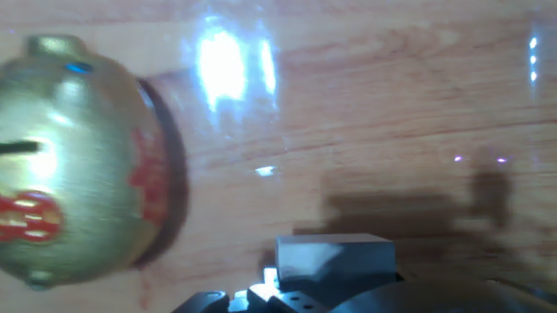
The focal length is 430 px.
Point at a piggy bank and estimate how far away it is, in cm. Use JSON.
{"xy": [60, 174], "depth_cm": 23.8}
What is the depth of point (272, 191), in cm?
35.1
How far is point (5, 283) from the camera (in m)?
0.371
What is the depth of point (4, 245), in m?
0.244
